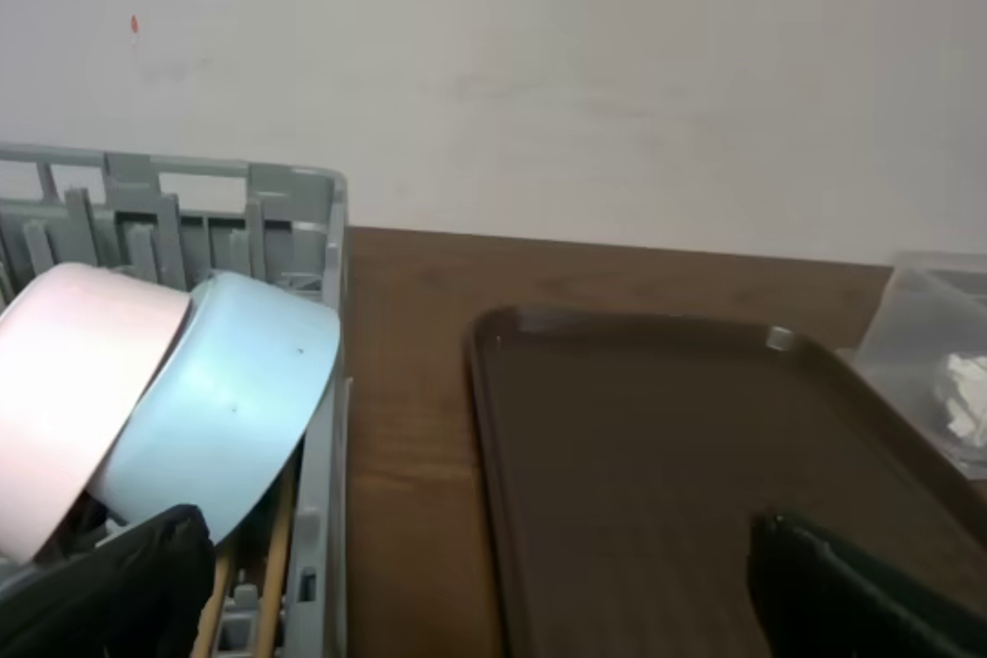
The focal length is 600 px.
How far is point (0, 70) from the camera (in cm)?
48.6
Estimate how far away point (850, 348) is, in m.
0.514
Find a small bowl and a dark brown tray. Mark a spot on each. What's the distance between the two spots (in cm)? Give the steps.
Small bowl: pixel (209, 439), depth ≈ 19.2 cm
Dark brown tray: pixel (668, 423), depth ≈ 39.3 cm
Offset in the image plane ≈ 21.5 cm
Depth offset = 39.3 - 19.2 = 20.1 cm
Total distance = sqrt(offset in the image plane^2 + depth offset^2) = sqrt(21.5^2 + 20.1^2) = 29.4 cm
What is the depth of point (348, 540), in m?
0.288
